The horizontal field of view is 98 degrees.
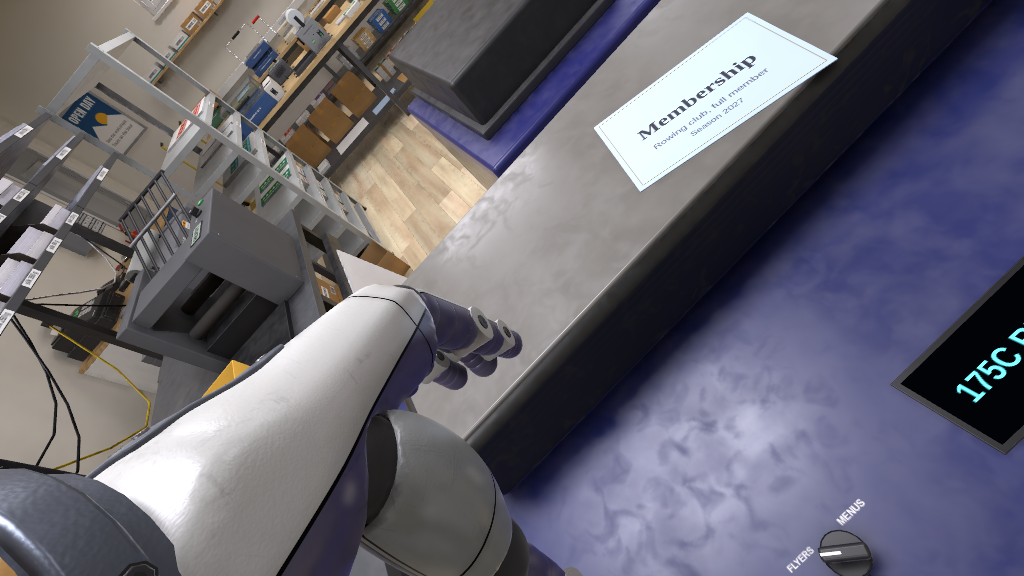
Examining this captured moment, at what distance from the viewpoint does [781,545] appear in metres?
0.38

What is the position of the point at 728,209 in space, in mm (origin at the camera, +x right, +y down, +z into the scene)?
(221, -80, 456)

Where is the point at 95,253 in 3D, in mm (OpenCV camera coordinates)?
(-3924, -325, 4215)

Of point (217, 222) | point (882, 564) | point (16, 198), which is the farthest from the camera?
point (16, 198)

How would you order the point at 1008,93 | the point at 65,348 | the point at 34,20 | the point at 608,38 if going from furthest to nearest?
the point at 34,20
the point at 65,348
the point at 608,38
the point at 1008,93

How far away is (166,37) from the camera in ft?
16.55

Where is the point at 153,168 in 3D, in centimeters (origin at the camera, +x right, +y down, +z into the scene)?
(-447.5, -149.2, 558.5)

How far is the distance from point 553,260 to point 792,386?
270mm

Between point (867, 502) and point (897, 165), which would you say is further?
point (897, 165)

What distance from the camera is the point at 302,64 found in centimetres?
391.3

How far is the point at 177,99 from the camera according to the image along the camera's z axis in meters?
5.36

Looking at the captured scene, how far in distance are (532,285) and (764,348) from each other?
9.95 inches

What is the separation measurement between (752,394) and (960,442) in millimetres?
149

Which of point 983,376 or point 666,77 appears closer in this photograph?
point 983,376

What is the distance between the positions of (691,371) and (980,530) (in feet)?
0.78

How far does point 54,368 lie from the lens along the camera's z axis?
9.980 feet

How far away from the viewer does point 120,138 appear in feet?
17.34

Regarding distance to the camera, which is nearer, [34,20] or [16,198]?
[16,198]

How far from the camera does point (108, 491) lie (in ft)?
0.20

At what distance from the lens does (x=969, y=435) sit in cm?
35.0

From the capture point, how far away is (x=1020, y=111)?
17.14 inches

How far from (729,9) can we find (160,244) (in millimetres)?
2589

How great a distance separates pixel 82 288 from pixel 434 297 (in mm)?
5093
